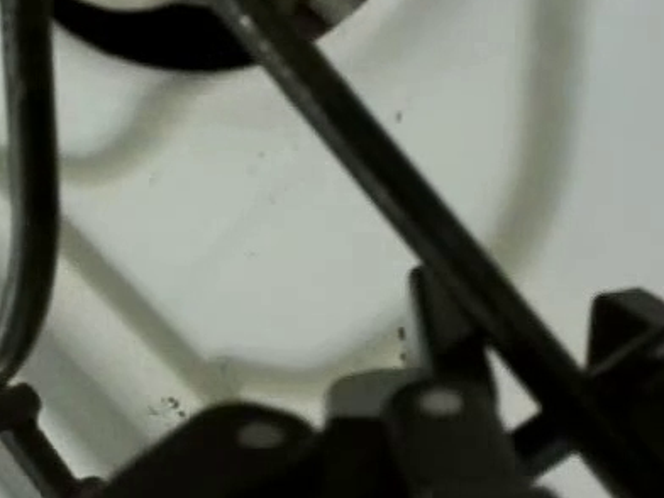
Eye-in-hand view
**I want to know how far the spot at <375, 4> is from the camera. Give it in inches. Reply in plain English.**
Estimated at 9.1 in.

**How far from the spot at <573, 116> is the spot at <251, 466> (inches)? Reply in plain English.**
About 5.2 in.

**I want the one farther from the camera, the spot at <77, 415> or the spot at <251, 466>. Reply in plain English.**
That's the spot at <77, 415>.

**From where this photo was taken, how far away is the spot at <636, 293> (inches)? Reply in plain English.**
6.4 in.

**What's the z-distance of the spot at <573, 116> from the camera (inches)? Reply in plain English.**
That's 9.0 in.

**How far into the scene is the spot at <300, 217>, counting from the camera (inches)? Reply in plain English.**
It's roughly 9.8 in from the lens.

